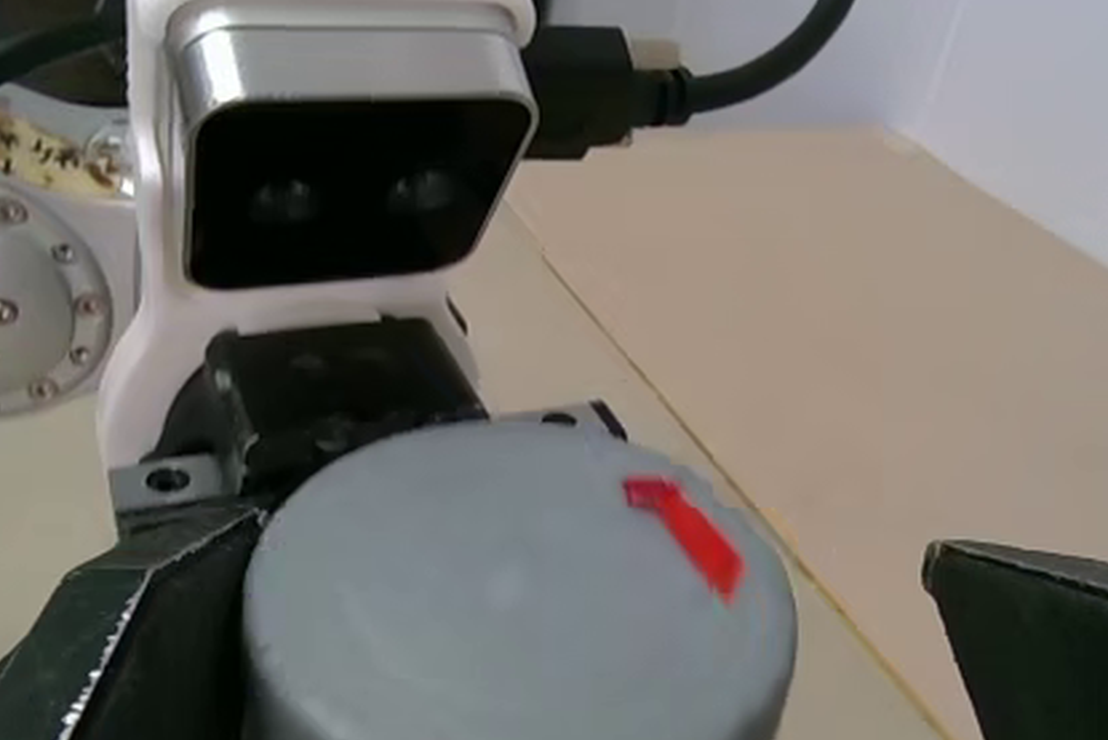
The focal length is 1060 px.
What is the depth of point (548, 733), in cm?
7.7
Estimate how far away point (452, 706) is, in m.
0.078
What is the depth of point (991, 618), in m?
0.091
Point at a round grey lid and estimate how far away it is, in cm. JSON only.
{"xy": [503, 615], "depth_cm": 8.6}
